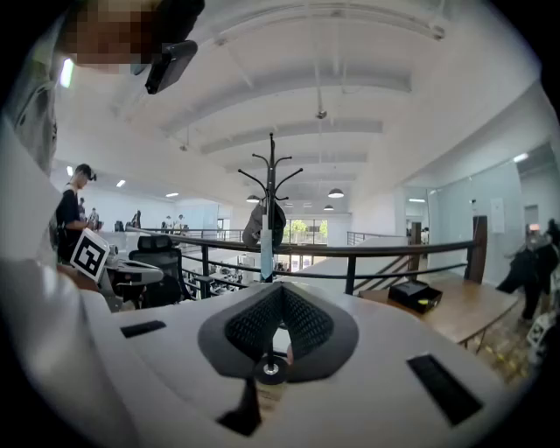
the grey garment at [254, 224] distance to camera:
782 millimeters
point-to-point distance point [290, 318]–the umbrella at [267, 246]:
621 millimeters
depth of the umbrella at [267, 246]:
702 millimeters
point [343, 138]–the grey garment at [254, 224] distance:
3931 millimeters
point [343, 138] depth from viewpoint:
3249 millimeters
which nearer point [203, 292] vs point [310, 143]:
Point [203, 292]
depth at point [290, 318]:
90 millimeters
